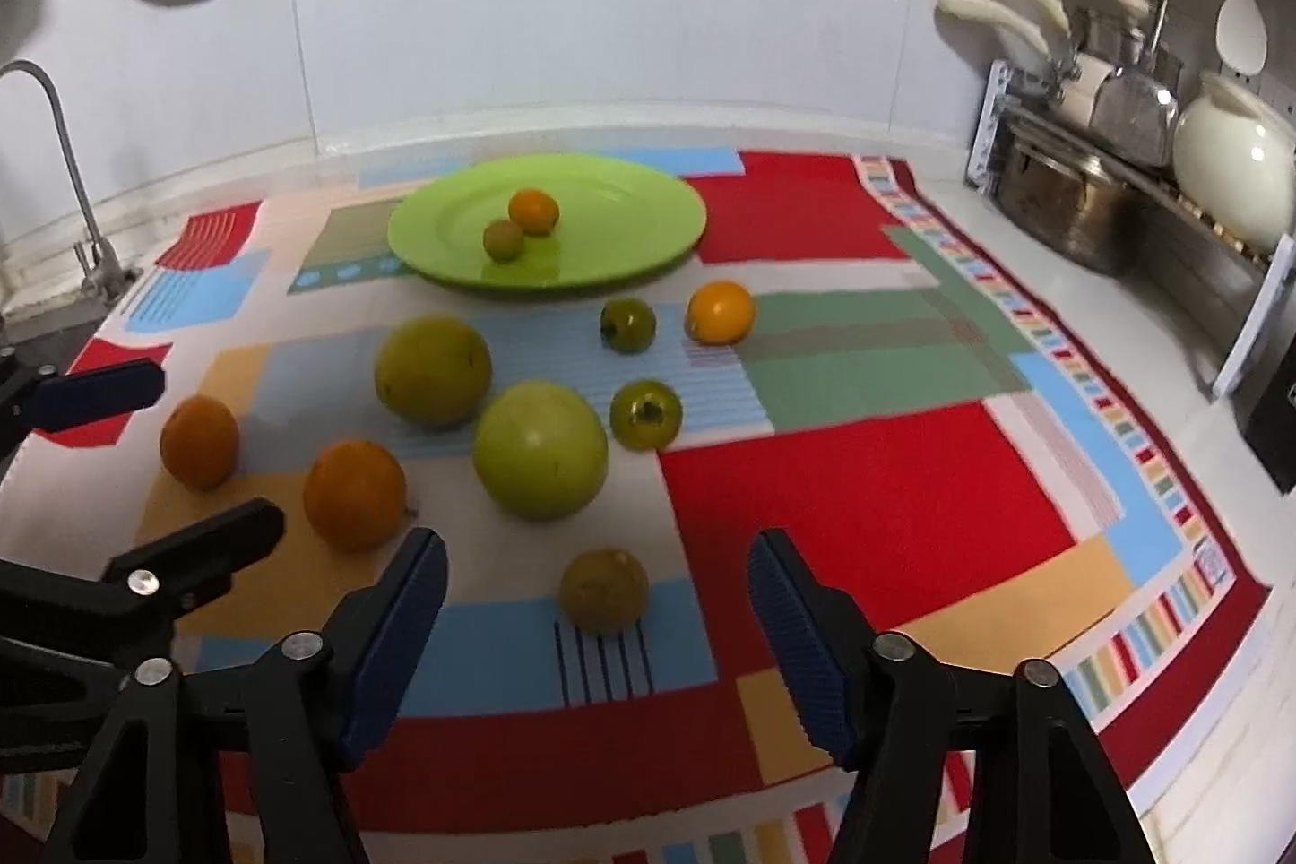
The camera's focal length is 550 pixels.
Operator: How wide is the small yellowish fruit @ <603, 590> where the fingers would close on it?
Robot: 28 mm
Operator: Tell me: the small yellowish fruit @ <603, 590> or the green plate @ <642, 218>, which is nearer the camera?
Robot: The small yellowish fruit
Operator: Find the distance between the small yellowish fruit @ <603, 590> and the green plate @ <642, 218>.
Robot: 284 mm
